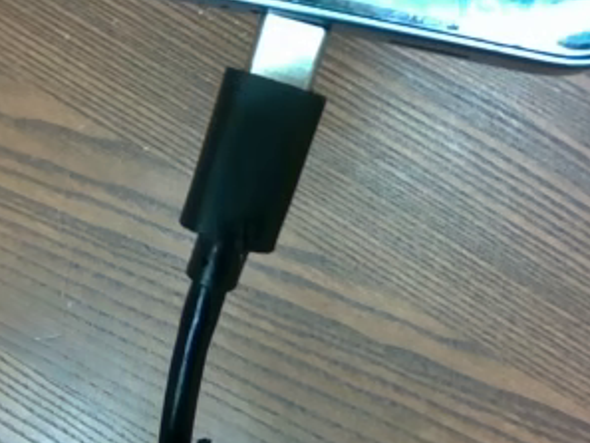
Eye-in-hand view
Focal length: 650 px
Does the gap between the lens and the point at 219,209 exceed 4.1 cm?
Yep.
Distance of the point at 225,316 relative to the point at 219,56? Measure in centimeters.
11.7 cm.
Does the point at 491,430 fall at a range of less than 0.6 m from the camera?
Yep.
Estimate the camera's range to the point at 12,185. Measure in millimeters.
293 mm.
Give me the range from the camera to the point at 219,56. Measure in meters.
0.290 m.
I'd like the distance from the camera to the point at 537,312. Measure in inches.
11.5 in.
